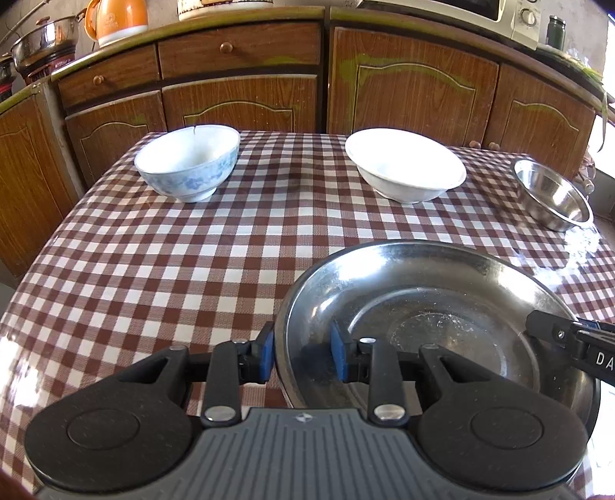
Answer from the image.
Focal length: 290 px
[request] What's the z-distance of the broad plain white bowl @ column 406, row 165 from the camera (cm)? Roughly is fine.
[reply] About 36 centimeters from the camera.
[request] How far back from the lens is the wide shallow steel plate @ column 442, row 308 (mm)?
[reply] Somewhere near 193 millimeters.
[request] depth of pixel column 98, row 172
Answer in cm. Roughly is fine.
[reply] The depth is 68 centimeters.
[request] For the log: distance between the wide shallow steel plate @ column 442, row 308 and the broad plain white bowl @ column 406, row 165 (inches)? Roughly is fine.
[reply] Around 9 inches.
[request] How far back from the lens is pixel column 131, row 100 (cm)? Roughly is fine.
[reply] Approximately 53 centimeters.
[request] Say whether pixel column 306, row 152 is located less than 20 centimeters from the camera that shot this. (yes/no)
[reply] no
